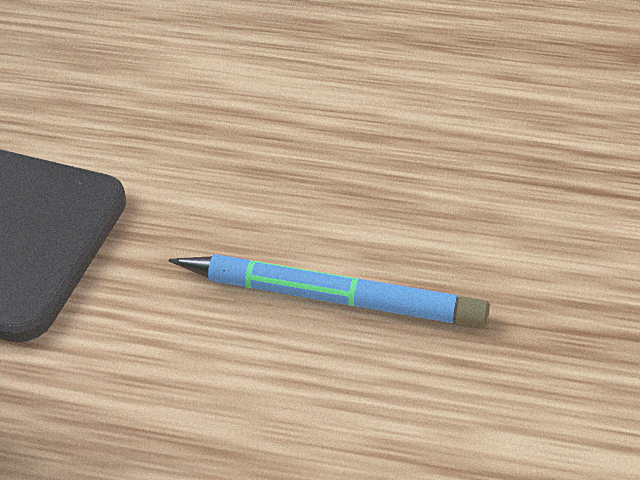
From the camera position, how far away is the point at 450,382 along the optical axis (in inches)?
14.08

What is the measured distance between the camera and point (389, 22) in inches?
18.85

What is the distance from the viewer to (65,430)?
0.35m

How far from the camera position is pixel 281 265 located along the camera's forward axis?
1.252ft

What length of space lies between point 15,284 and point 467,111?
18.0cm

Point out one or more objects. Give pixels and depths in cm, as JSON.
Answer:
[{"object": "pen", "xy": [340, 289], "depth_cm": 37.3}]

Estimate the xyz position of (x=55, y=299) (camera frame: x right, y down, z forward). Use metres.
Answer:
(-0.086, 0.019, 0.376)

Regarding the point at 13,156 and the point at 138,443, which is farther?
the point at 13,156

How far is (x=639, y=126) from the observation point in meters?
0.43

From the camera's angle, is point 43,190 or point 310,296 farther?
point 43,190

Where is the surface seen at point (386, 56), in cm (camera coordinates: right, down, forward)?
(2.7, -7.4, 46.4)

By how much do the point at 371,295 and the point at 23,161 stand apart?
0.14 meters

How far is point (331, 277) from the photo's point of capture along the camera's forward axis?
0.38 metres

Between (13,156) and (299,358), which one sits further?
(13,156)

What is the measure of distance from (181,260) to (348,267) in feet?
0.18

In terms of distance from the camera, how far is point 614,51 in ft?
1.51

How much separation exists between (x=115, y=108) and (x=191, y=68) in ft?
0.12

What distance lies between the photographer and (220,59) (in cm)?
46.6
